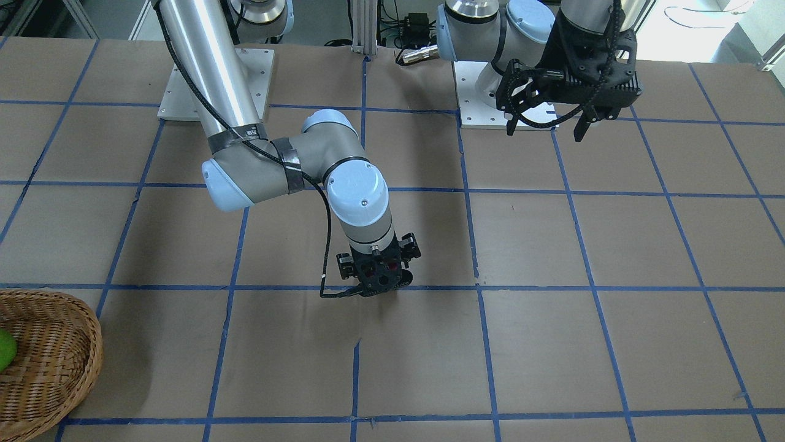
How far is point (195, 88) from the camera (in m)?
0.553
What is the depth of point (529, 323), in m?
0.832
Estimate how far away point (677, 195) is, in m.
0.999
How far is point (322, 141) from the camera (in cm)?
59.9
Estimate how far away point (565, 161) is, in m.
1.038
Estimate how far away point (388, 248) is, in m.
0.664
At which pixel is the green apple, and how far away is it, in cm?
(8, 346), 71.7 cm
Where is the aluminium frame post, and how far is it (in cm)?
(365, 12), 109.0 cm
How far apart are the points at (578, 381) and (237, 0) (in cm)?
100.8
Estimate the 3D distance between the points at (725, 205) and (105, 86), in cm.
154.3
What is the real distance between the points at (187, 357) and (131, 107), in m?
0.664
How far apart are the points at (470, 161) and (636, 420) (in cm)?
62.0
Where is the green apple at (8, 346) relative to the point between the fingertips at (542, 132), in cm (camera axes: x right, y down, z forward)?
-85.0, 33.0, 13.2
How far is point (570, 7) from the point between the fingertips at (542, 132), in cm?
18.9
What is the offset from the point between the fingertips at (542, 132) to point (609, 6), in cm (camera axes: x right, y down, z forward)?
-0.2, -7.8, -18.6
